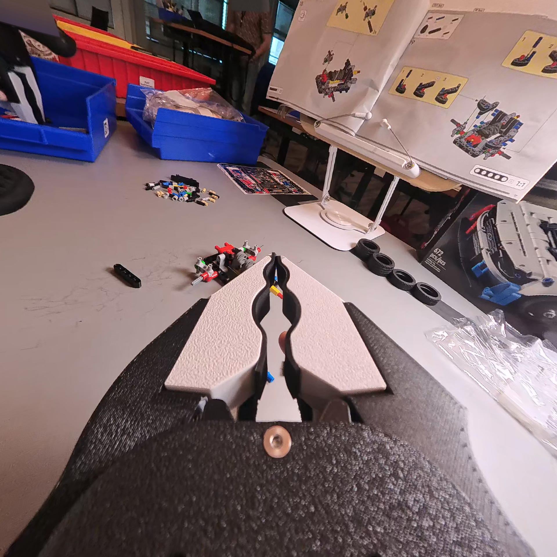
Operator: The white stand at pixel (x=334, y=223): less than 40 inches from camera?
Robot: yes
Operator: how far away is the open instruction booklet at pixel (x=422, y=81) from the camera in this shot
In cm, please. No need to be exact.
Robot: Close to 35 centimetres.
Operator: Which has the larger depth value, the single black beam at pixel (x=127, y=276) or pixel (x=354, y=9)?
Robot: The more distant is pixel (x=354, y=9).
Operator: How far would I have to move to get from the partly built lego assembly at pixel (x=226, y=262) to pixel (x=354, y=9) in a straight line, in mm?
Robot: 468 millimetres or so.
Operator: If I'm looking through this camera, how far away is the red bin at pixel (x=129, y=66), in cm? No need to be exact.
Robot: Around 65 centimetres.
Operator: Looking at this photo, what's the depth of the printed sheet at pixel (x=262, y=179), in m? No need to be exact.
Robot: Estimated at 0.61 metres.
